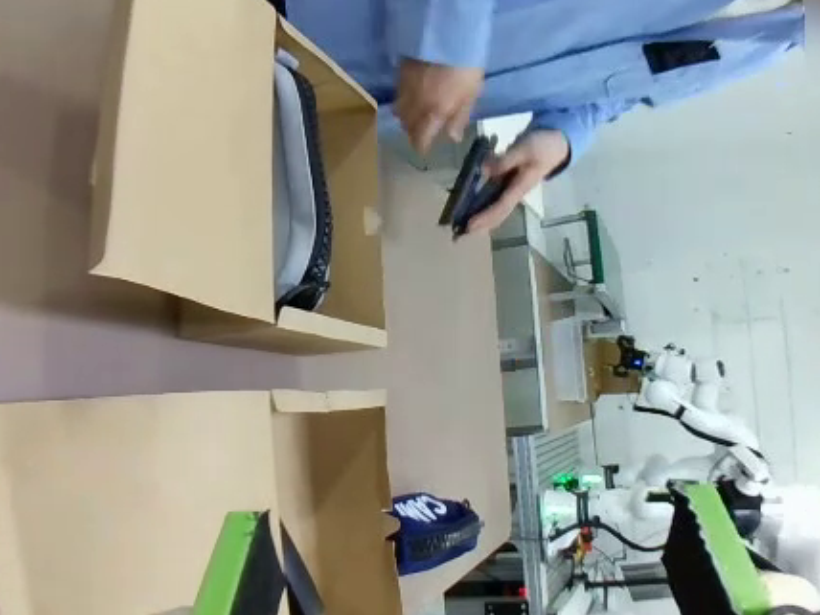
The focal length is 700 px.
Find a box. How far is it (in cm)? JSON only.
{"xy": [115, 522], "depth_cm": 32.6}
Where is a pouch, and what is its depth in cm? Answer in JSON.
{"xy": [435, 529], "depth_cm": 76.1}
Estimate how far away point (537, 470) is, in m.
2.18
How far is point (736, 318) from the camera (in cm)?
342.7
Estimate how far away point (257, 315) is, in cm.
42.7
